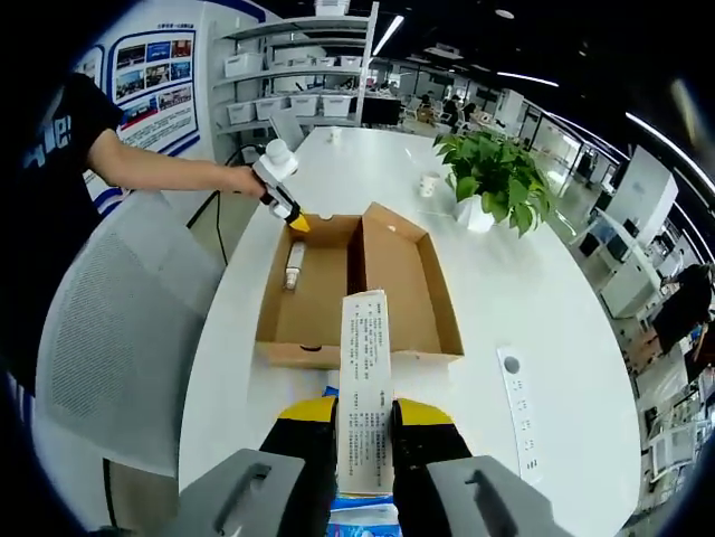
**Question:** Assess if the flat white strip at column 518, row 412 is at a larger distance from the camera than the white labelled packet at column 363, row 387. Answer yes or no.
**Answer:** yes

**Question:** how far away is the flat white strip at column 518, row 412 from the white labelled packet at column 363, row 387
**Answer:** My estimate is 40.2 centimetres.

**Question:** Range to the point at column 341, row 233?
**Answer:** Around 50.2 centimetres.

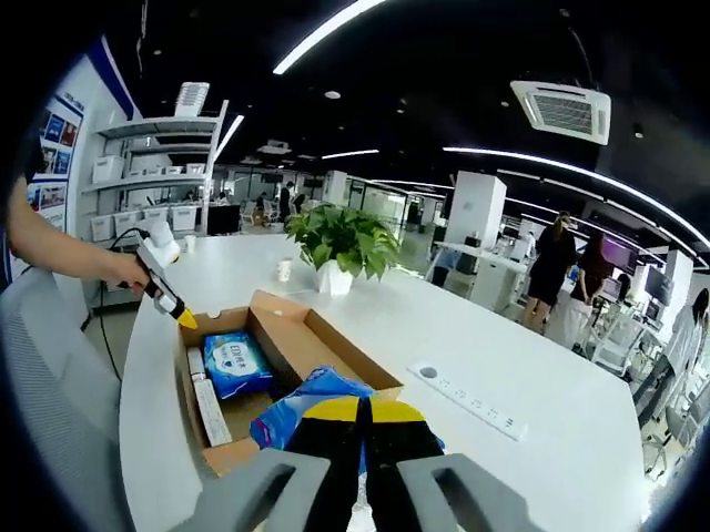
**Question:** Assess if the power strip at column 466, row 402 is at a larger distance from the camera than the point at column 412, row 103. Answer yes or no.
**Answer:** no

**Question:** how far away is the point at column 477, row 277 from the power strip at column 466, row 402
**Answer:** My estimate is 299.6 centimetres.

**Question:** Range to the point at column 407, row 210?
**Answer:** Around 576.6 centimetres.

